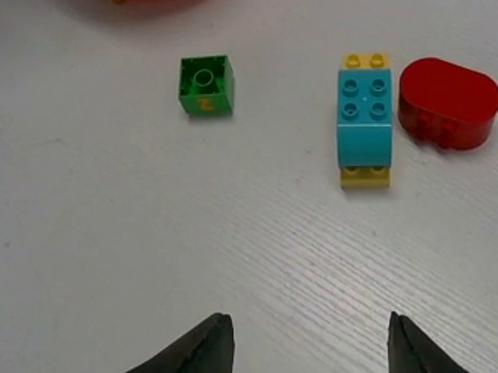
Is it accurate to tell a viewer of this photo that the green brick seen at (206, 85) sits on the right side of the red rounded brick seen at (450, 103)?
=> No
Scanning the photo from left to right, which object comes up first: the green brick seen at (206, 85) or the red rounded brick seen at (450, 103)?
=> The green brick
